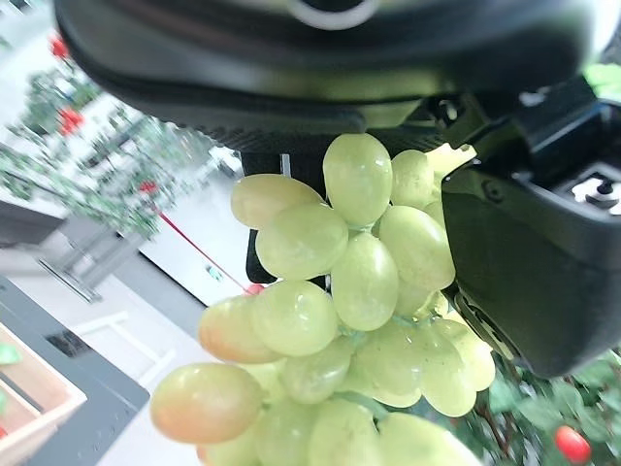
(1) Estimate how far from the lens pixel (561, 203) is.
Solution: 0.048 m.
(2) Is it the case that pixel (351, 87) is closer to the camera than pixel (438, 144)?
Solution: Yes.
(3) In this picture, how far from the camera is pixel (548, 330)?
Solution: 0.063 m.
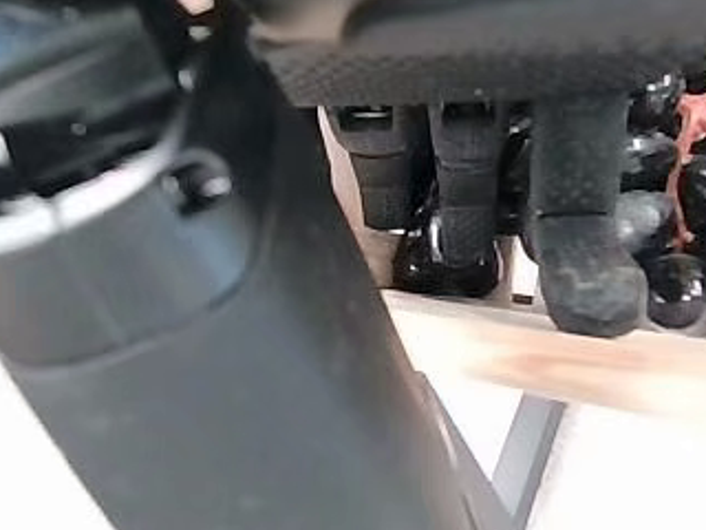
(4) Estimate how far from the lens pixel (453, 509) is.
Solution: 0.079 m.
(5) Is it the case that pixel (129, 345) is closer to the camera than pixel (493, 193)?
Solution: Yes.
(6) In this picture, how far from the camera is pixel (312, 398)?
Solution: 0.062 m.
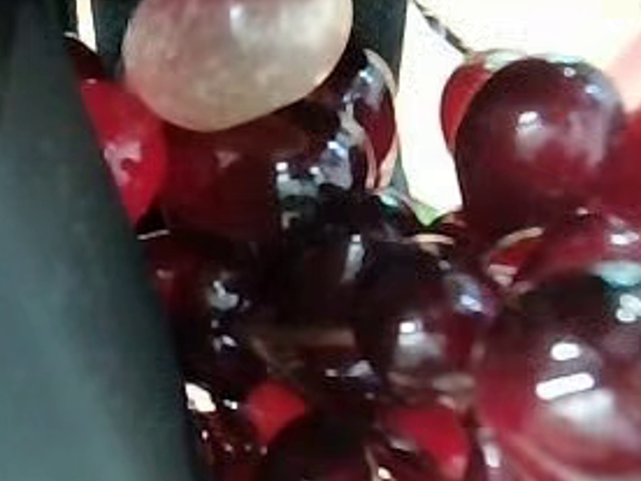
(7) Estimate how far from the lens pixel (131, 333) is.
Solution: 0.067 m.
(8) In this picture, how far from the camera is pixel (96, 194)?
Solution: 0.063 m.
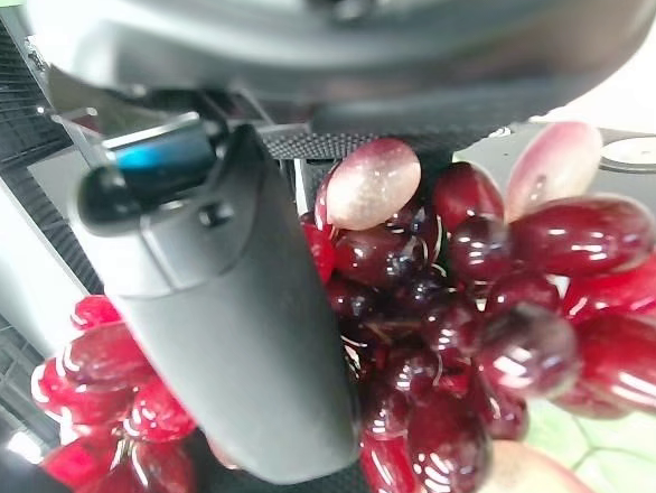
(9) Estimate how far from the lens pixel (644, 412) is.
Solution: 0.076 m.
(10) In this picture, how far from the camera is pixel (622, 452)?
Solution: 0.126 m.
